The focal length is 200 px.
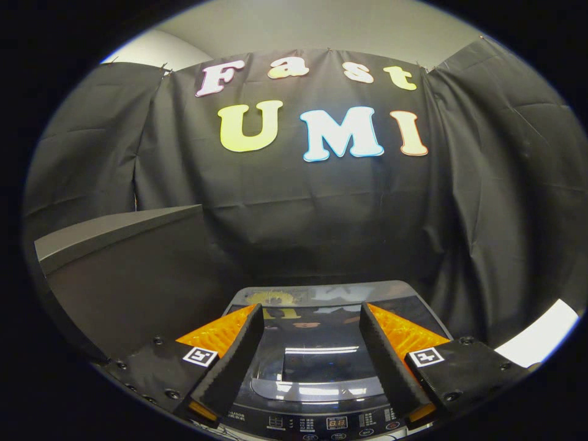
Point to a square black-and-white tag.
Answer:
(199, 355)

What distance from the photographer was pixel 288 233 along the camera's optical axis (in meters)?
0.866

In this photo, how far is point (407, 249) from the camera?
0.837 m

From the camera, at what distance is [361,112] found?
771 millimetres

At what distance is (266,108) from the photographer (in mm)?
835

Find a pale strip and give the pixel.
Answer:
(538, 343)

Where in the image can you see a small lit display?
(337, 422)

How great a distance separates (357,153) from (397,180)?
23.1cm

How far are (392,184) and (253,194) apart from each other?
622mm

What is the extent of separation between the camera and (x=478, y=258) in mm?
530

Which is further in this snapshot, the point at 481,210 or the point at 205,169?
the point at 205,169

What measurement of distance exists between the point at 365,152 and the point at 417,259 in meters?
0.642

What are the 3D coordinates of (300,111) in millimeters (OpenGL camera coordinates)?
(14, 593, -817)

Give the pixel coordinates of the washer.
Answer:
(318, 368)

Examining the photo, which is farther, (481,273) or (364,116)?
(364,116)

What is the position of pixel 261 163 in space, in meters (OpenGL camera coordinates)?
(-0.148, 0.290, -0.858)

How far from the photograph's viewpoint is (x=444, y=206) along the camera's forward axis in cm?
74.8

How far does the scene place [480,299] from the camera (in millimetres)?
478

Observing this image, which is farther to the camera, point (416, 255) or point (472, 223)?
point (416, 255)

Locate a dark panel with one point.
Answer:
(128, 275)

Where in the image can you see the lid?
(321, 343)

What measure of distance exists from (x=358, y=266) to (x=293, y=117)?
848 mm

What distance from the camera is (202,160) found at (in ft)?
2.798
